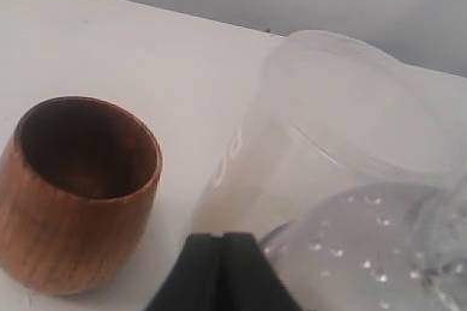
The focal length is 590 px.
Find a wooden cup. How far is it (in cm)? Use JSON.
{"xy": [85, 210], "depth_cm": 24.1}
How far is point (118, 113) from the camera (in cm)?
28.9
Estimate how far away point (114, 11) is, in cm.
50.8
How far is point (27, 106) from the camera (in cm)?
37.8
